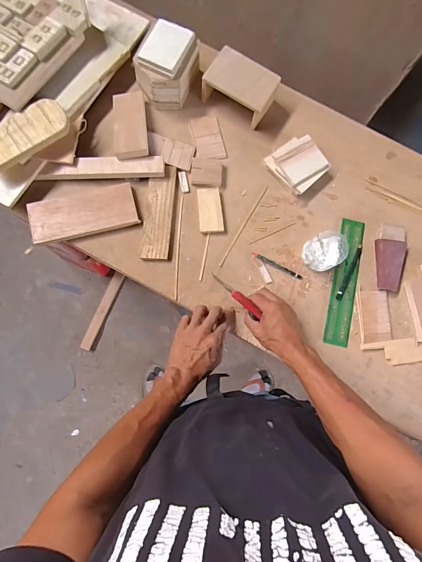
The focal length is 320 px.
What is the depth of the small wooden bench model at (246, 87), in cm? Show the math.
Edges: (207, 68), (271, 105)
Real size parallel to the image plane ≈ 14.9 cm
Apparent size = √((271 - 207)² + (105 - 68)²) = 74 px
Distance from the camera = focal length · real size / apparent size = 320 · 14.9 / 74 = 64.4 cm
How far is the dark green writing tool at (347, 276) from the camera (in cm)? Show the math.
Edges: (361, 245), (337, 300)
Real size parallel to the image plane ≈ 11.7 cm
Apparent size = √((361 - 337)² + (300 - 245)²) = 60 px
Distance from the camera = focal length · real size / apparent size = 320 · 11.7 / 60 = 62.4 cm
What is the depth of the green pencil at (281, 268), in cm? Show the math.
Edges: (253, 254), (302, 279)
Real size parallel to the image plane ≈ 10.6 cm
Apparent size = √((302 - 253)² + (279 - 254)²) = 55 px
Distance from the camera = focal length · real size / apparent size = 320 · 10.6 / 55 = 61.7 cm
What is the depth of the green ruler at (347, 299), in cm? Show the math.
Edges: (354, 221), (334, 345)
Real size parallel to the image plane ≈ 24.7 cm
Apparent size = √((354 - 334)² + (345 - 221)²) = 126 px
Distance from the camera = focal length · real size / apparent size = 320 · 24.7 / 126 = 62.7 cm
